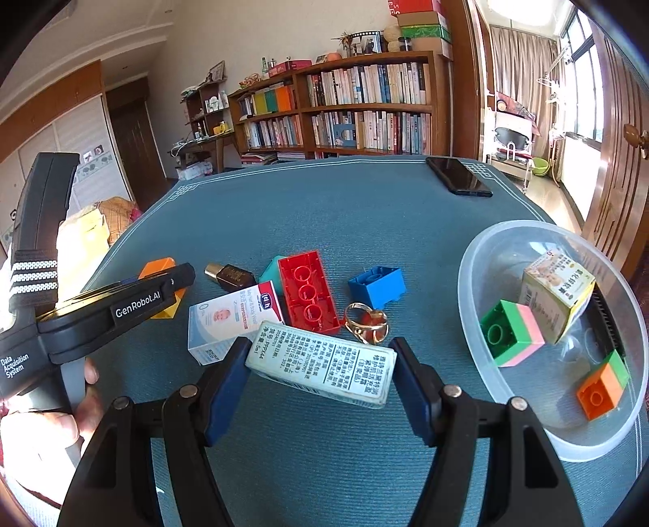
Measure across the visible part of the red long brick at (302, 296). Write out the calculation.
True size ≈ 3.3 cm
Edge pixels: (284, 303), (329, 288)
Apparent size = √((329 − 284)² + (303 − 288)²) = 47 px
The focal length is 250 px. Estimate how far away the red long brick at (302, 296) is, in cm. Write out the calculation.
Depth = focal length × true size / apparent size = 250 × 3.3 / 47 = 17.6 cm
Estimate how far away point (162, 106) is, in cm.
274.3
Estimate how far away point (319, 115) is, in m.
1.225
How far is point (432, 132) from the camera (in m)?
0.879
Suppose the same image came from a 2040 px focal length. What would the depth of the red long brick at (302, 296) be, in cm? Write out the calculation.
Depth = focal length × true size / apparent size = 2040 × 3.3 / 47 = 143.2 cm
